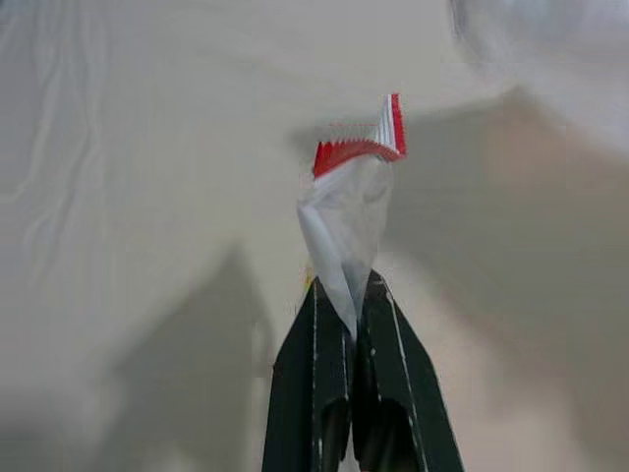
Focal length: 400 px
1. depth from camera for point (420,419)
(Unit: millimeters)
61 millimeters
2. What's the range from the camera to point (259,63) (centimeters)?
42.2 centimeters
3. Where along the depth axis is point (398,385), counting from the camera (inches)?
2.6 inches
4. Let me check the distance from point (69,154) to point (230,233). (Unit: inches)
6.6 inches
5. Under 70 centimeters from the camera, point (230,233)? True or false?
true
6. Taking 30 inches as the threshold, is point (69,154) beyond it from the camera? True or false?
false
